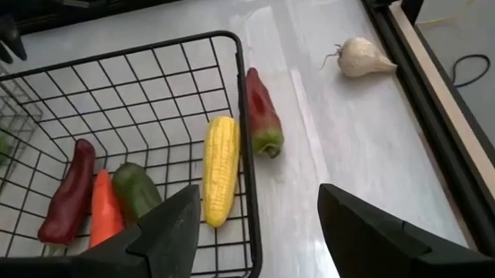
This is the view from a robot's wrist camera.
Input: From the carrot at x=103, y=213 to the red-green chilli at x=261, y=111: what is the 3D move in camera-relative left/right, up/down and forward/back? Report lengths in centimetres. Count left and down and forward as positive. Answer in JSON.
Output: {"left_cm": -16.4, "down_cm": -10.7, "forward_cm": 2.6}
Input: In camera-relative terms, what left/right, up/down and forward/back movement carries the red-green chilli at x=261, y=111 to the position of the cucumber at x=136, y=191? Report lengths in centimetres. Positive means left and down and forward. Answer in JSON.
Output: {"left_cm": 13.1, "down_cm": 8.5, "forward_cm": -2.3}
